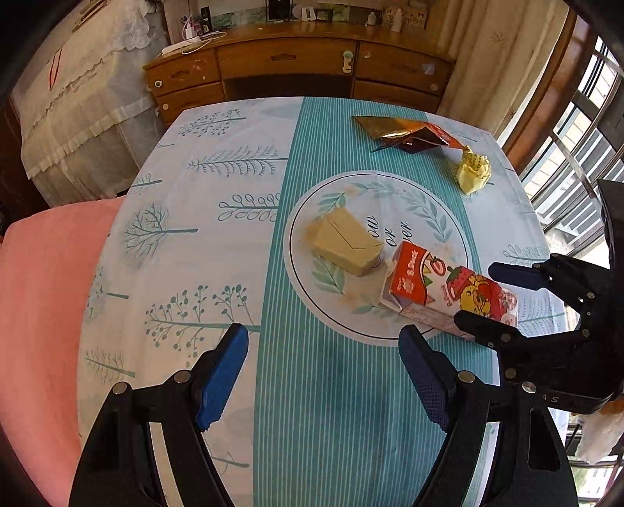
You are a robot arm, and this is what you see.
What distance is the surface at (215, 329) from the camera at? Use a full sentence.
The z-distance from the camera to the surface at (215, 329) is 185 millimetres.
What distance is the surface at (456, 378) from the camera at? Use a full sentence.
The z-distance from the camera to the surface at (456, 378) is 71 millimetres.
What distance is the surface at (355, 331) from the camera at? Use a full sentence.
The z-distance from the camera to the surface at (355, 331) is 189 millimetres.
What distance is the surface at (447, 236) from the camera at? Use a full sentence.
The z-distance from the camera to the surface at (447, 236) is 232 millimetres.
